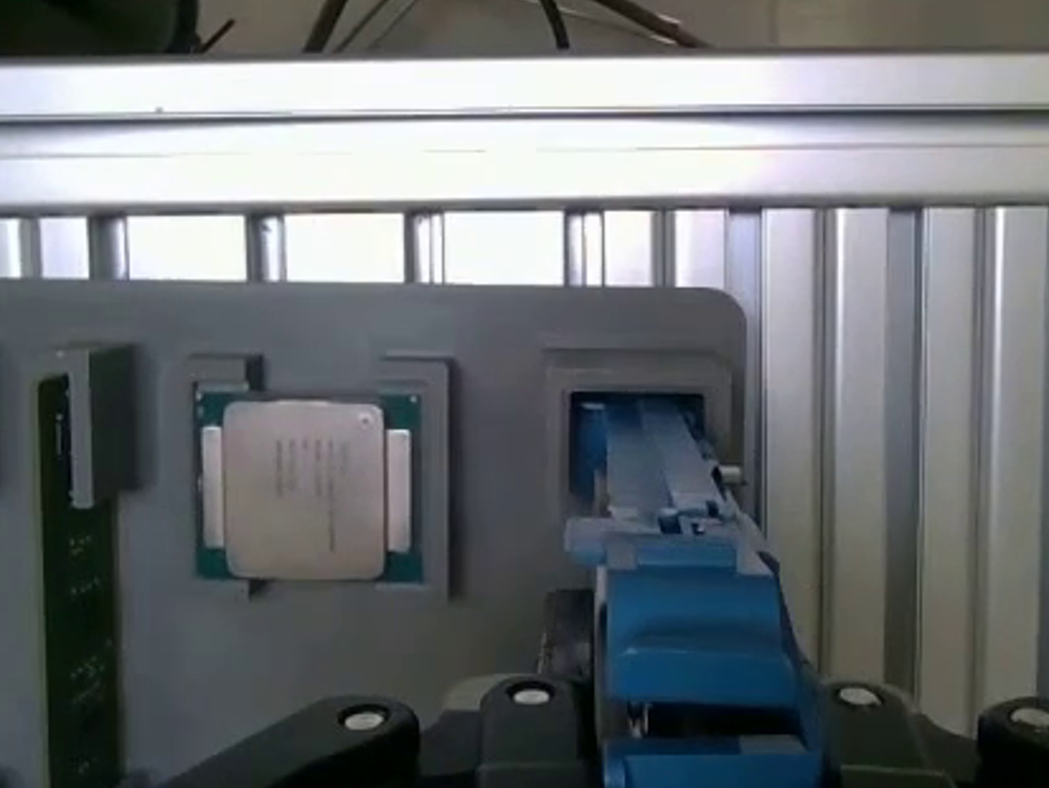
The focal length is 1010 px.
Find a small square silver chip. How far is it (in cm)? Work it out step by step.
Position in the image: (303, 461)
Edges: (303, 400), (303, 578)
Size in the image = 578 - 400 = 178 px
Physical size ≈ 4.2 cm
Distance = focal length · physical size / size in the image = 1010 · 4.2 / 178 = 23.8 cm
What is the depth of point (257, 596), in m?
0.24
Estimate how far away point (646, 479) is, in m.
0.17
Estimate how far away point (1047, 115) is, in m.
0.25
